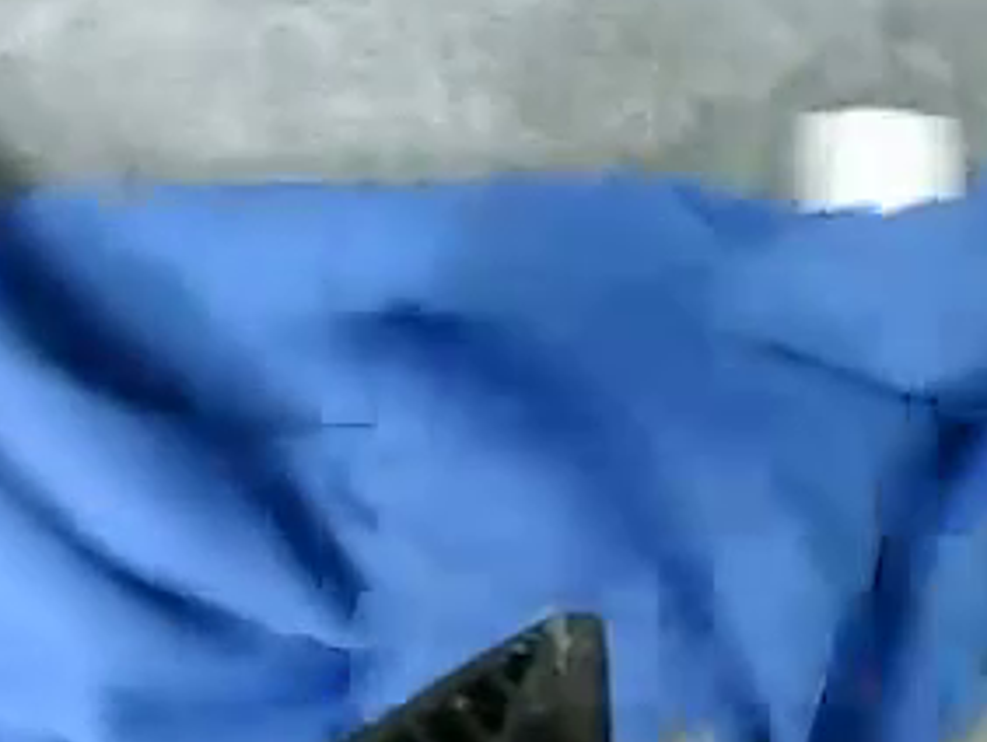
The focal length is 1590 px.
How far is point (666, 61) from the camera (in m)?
0.274
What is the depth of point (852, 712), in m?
0.282
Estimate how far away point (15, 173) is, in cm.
27.0
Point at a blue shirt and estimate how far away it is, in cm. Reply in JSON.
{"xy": [124, 498], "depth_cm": 25.9}
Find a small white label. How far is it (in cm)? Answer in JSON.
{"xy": [869, 155], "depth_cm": 27.3}
